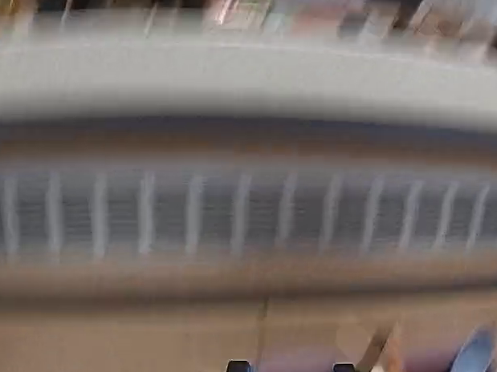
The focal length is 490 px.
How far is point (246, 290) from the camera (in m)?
0.42
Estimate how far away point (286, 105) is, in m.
0.34
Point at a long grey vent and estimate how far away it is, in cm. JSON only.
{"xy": [54, 213], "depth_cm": 35.6}
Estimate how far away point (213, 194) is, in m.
0.38
